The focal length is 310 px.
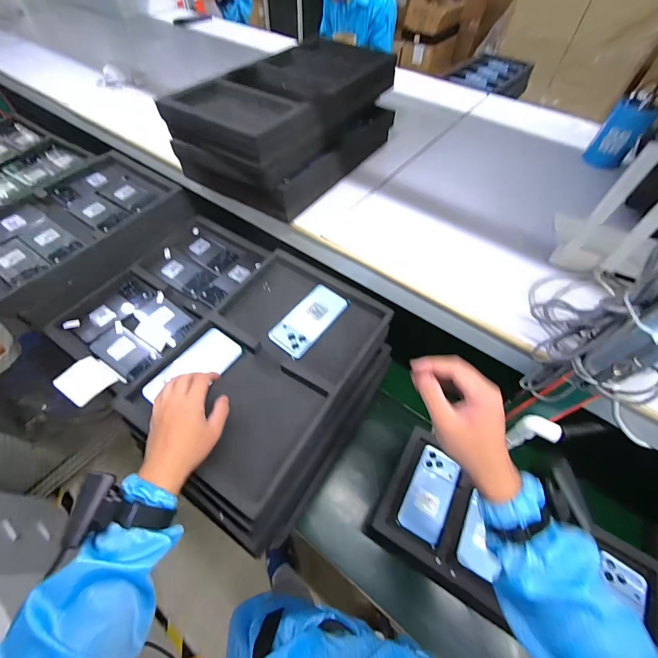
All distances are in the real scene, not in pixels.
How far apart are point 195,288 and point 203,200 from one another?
0.248m

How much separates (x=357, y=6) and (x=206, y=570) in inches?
97.50

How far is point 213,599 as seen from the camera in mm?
1119

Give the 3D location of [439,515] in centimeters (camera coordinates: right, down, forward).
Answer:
(21.2, 35.8, 59.0)

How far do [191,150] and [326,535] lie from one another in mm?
819

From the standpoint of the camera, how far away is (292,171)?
1.809 feet

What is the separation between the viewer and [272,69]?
620 millimetres

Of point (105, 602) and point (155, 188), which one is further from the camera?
point (155, 188)

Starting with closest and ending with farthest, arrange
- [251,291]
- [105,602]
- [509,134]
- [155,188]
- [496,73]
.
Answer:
[105,602], [251,291], [155,188], [509,134], [496,73]

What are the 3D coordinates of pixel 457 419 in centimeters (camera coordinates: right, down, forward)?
(13.0, 9.2, 31.1)

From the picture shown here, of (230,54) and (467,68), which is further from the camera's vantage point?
(230,54)

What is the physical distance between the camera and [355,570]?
655 millimetres

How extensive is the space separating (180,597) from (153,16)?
2507mm

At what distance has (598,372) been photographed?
37.9 cm

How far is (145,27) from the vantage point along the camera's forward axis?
149.8 centimetres

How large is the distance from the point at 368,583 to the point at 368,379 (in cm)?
42.8

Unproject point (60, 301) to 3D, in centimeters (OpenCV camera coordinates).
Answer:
(-53.8, -5.5, 61.7)

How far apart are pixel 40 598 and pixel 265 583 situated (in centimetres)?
113.0

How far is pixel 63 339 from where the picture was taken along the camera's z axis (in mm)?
629

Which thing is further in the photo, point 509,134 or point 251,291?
point 509,134

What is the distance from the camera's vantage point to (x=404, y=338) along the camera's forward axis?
73.6 cm

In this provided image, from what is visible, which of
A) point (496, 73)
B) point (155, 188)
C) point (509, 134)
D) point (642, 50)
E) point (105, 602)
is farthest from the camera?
point (642, 50)

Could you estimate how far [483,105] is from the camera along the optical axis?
0.947 meters
